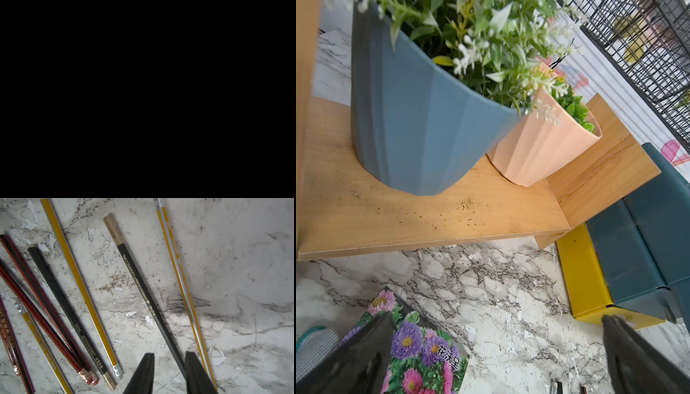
To face the gold pencil located at (180,283) head-on, the hand should translate 1.2 centimeters to the right and 3.7 centimeters up.
To be in line with the black charcoal pencil located at (139,283), the fingertips should slide 2.5 centimeters to the left.
In the gripper's forward direction, the gap from the tips to the gold pencil located at (180,283) measures 4.3 centimeters.
In the pointing direction, the distance still to close between the jaws and the black charcoal pencil located at (139,283) is 4.7 centimeters.
